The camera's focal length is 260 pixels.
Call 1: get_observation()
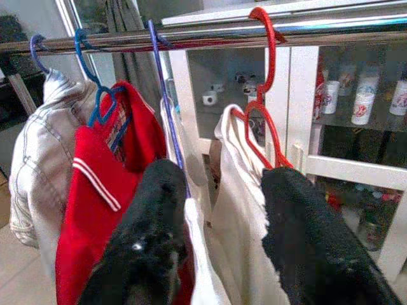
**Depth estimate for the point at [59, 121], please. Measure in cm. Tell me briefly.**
Somewhere near 35.8 centimeters.

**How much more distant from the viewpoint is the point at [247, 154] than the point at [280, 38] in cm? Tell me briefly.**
10.7 centimeters behind.

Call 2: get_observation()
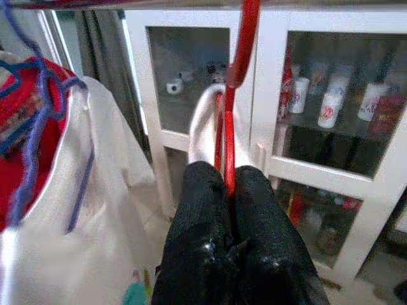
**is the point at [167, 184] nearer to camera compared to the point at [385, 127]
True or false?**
false

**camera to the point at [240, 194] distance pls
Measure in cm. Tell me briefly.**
8.0 centimeters from the camera.

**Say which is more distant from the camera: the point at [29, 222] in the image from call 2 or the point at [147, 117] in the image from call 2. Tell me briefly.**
I'd go with the point at [147, 117] in the image from call 2.

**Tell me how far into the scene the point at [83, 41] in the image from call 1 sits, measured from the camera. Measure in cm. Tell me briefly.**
I'd estimate 29.3 centimeters.

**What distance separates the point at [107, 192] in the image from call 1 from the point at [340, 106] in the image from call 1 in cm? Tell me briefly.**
64.9 centimeters or so.

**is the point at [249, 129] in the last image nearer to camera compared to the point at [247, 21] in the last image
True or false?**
false

